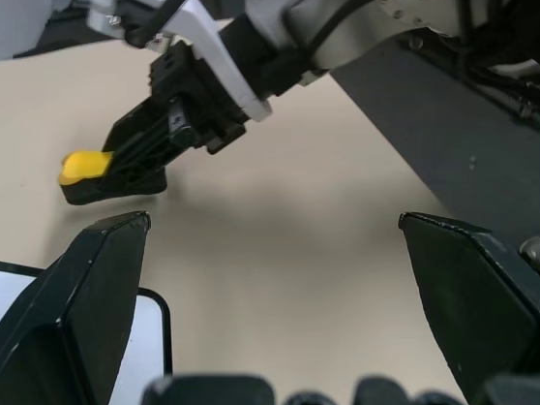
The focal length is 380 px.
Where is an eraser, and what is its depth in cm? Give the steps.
Position in the image: (86, 166)
Edges: (60, 171), (113, 157)
Size in the image = √((113 − 60)² + (171 − 157)²) = 55 px
Physical size ≈ 3.4 cm
Depth = focal length × physical size ÷ size in the image = 380 × 3.4 ÷ 55 = 23.5 cm
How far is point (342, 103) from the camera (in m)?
0.381
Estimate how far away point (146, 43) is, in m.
0.187
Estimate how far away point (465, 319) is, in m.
0.075
